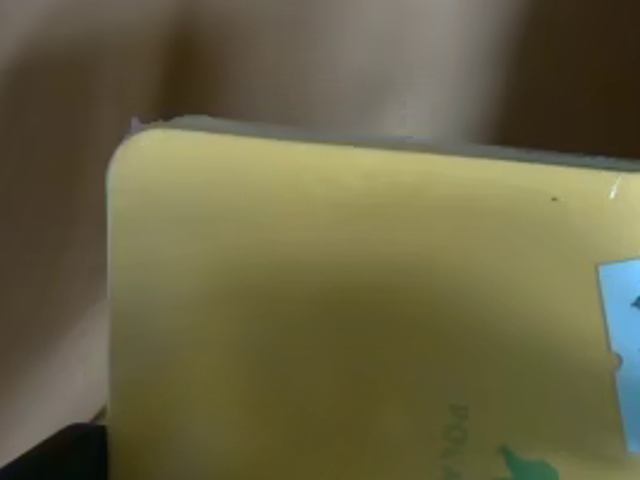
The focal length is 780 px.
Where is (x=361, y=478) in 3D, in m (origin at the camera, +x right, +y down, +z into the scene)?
(0.005, 0.026, 0.085)

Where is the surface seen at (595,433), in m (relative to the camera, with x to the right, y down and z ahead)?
(0.029, 0.020, 0.079)

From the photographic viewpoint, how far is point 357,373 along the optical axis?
0.273ft

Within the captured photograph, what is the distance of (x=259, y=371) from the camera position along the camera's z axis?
8.5 cm

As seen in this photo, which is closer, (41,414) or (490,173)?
(490,173)

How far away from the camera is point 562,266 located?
0.077 m

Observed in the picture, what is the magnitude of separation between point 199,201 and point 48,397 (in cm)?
18.3

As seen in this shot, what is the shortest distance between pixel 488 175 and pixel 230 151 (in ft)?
0.087

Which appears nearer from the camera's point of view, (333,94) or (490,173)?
(490,173)

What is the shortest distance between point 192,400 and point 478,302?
33 mm

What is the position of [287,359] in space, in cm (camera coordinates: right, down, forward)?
(-0.3, 1.3, 8.4)

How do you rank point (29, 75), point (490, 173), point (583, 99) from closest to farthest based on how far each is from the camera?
point (490, 173) < point (583, 99) < point (29, 75)

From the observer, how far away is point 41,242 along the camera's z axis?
9.12 inches

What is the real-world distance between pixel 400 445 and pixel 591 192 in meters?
0.034

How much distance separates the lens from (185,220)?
8.4 cm

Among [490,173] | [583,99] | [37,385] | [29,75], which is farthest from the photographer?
[37,385]

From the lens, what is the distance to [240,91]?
209 mm

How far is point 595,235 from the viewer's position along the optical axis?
0.075 metres

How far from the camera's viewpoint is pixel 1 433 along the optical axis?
0.252m

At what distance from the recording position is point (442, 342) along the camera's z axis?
8.1 cm

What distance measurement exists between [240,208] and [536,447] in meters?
0.040

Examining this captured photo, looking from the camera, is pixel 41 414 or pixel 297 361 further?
pixel 41 414
